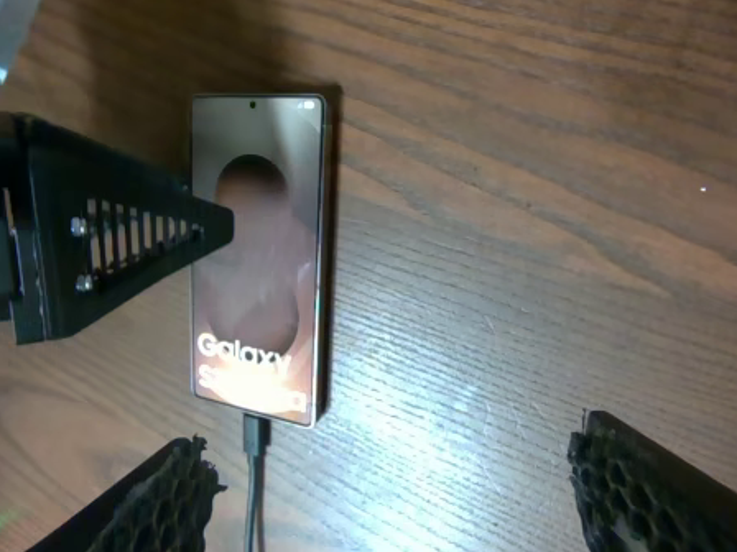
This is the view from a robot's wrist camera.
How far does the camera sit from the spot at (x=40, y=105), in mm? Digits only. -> 307
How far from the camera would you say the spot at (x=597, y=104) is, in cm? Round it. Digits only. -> 21
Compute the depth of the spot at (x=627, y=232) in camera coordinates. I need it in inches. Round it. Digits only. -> 8
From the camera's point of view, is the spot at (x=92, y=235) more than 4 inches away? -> Yes
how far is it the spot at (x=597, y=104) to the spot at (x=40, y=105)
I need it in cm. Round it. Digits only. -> 30
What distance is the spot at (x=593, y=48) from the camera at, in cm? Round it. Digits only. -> 20
